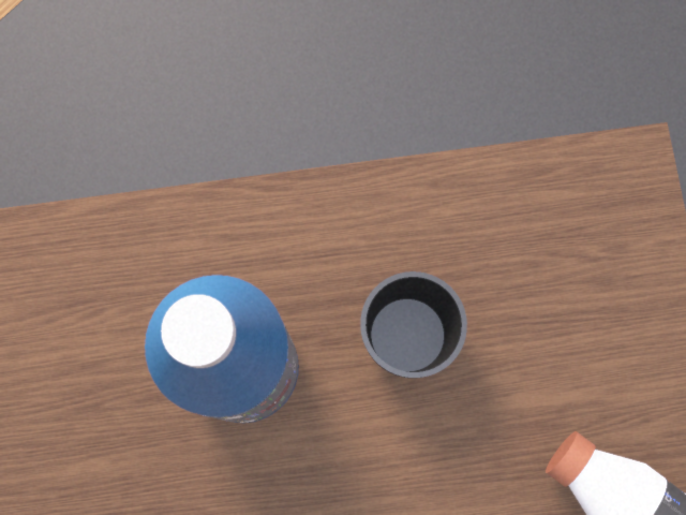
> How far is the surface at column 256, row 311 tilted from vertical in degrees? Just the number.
28
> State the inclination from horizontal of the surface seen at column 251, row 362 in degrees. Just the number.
61
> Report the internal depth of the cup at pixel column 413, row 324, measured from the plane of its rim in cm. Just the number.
5.5
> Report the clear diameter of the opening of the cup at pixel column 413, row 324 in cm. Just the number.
5.4
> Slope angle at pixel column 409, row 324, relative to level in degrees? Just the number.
0
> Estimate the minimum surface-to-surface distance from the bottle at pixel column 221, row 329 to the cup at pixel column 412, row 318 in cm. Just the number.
3.9
